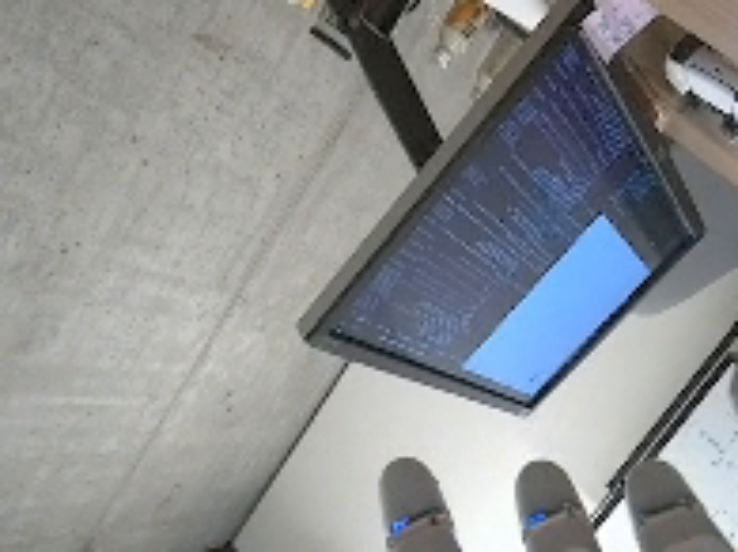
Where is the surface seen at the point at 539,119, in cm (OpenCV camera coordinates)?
(15.9, -12.6, 81.9)

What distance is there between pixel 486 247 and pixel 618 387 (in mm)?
1418

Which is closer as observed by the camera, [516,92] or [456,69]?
[516,92]

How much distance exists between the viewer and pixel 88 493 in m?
1.96

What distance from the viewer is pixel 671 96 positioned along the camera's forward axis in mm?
1165

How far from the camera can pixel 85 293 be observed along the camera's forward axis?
1601 millimetres

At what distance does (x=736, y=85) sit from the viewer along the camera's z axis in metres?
0.87

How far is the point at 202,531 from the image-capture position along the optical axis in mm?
2540

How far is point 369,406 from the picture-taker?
263.0 cm

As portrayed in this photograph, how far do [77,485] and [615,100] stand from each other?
150.3 cm

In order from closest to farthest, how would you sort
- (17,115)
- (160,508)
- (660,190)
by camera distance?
1. (660,190)
2. (17,115)
3. (160,508)

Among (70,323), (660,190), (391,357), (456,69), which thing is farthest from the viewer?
(456,69)

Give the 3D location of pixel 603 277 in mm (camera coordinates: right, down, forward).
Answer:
(318, 8, 1149)

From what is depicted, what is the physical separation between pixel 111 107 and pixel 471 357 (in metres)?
0.73

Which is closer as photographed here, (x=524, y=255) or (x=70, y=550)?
(x=524, y=255)

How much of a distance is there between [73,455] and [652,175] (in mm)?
1357

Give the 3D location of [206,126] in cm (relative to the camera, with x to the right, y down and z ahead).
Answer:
(-29.4, -23.5, 162.7)

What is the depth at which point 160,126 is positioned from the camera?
1538 millimetres

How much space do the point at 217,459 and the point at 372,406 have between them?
52.7cm

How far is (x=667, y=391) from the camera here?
2.13 metres

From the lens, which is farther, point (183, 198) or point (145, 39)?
point (183, 198)

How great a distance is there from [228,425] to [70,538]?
507mm

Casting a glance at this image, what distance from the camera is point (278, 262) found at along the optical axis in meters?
2.05
